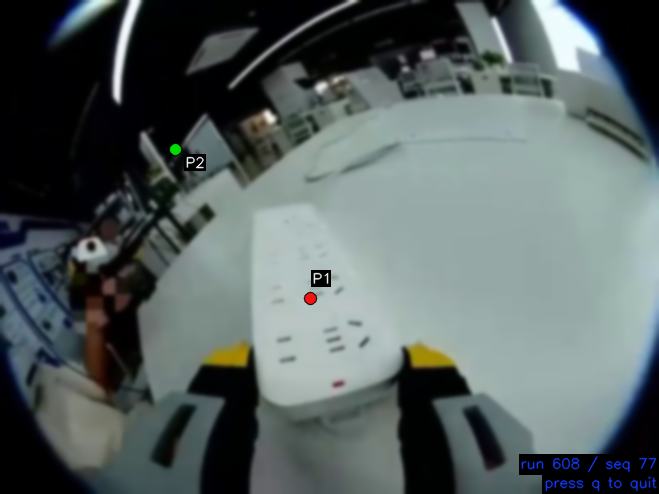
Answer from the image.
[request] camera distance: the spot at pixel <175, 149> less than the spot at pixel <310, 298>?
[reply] No
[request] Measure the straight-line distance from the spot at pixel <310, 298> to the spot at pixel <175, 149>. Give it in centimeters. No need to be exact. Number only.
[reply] 604
